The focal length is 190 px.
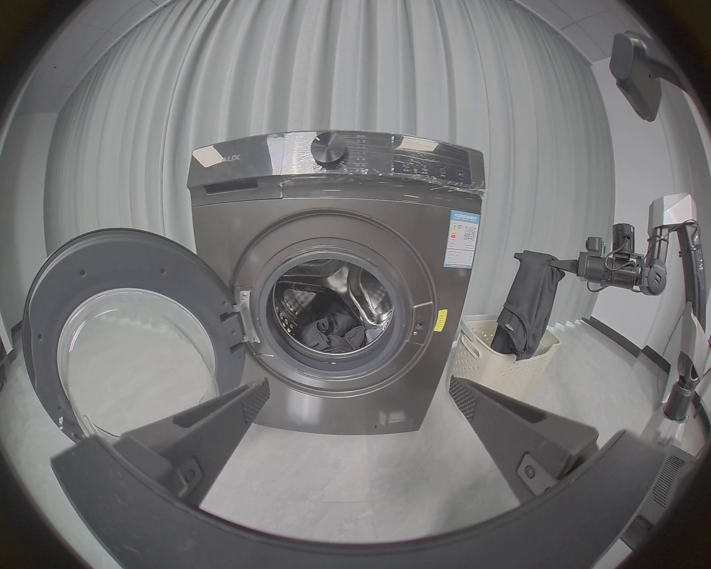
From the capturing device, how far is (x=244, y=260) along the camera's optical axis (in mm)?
359

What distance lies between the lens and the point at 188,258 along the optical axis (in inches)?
10.20

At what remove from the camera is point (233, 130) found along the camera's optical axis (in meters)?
0.65

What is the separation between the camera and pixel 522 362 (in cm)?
48.3

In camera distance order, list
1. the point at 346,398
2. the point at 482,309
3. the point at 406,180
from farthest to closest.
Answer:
1. the point at 482,309
2. the point at 346,398
3. the point at 406,180

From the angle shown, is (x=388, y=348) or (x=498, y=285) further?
(x=498, y=285)

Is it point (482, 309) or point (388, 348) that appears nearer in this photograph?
point (388, 348)

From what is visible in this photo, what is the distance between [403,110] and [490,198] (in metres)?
0.61

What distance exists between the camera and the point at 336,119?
699mm

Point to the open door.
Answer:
(127,326)

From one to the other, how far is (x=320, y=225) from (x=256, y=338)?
305 mm

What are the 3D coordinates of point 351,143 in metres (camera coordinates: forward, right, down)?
(0.284, -0.007, -0.239)

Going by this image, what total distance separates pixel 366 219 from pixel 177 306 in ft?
1.18

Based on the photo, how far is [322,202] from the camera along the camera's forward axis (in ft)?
1.03

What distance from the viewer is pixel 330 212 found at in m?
0.33

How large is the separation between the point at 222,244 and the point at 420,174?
39.6 cm

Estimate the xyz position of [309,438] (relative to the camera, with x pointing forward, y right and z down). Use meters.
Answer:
(0.539, -0.158, 0.528)

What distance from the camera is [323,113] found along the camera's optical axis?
0.68 m
